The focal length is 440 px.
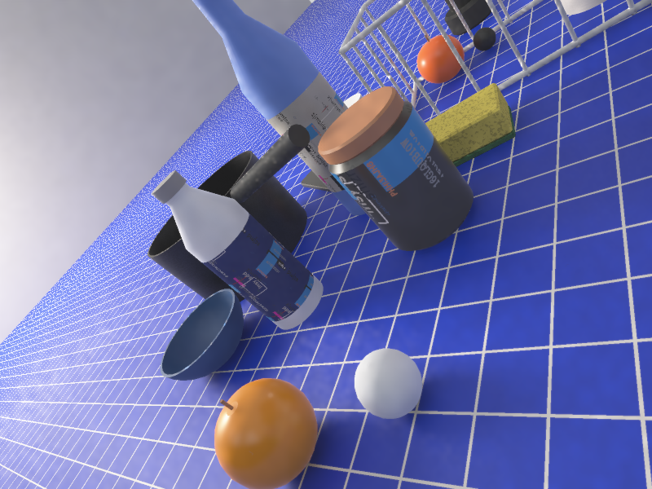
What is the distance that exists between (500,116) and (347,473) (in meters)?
0.325

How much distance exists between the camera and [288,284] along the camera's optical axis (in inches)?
16.73

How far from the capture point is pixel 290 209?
1.942 ft

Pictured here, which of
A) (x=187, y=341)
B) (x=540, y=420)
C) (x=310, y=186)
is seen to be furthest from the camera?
(x=310, y=186)

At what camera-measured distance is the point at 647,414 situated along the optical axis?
195 millimetres

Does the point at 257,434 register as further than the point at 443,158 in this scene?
No

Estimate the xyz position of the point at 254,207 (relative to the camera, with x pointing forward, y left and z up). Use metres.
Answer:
(0.545, 0.089, 0.046)

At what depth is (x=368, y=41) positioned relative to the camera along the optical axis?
3.932ft

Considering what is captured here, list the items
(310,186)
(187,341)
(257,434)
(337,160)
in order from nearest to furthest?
(257,434), (337,160), (187,341), (310,186)

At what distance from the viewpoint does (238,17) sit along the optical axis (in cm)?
42.0

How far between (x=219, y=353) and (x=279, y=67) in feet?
0.963

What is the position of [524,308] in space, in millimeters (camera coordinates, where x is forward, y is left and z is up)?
(276, -125, -40)

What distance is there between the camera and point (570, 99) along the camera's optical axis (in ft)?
1.296

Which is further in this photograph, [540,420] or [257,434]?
[257,434]

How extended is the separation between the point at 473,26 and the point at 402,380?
639 mm

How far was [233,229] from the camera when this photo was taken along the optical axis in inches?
15.50

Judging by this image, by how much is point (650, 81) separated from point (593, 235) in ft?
0.521

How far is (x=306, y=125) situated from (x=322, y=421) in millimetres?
283

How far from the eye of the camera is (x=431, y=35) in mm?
834

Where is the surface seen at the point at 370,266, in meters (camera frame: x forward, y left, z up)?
(0.428, -0.043, -0.021)

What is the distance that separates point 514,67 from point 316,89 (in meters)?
0.245

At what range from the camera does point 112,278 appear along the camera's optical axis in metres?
1.358

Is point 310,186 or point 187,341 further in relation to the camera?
point 310,186
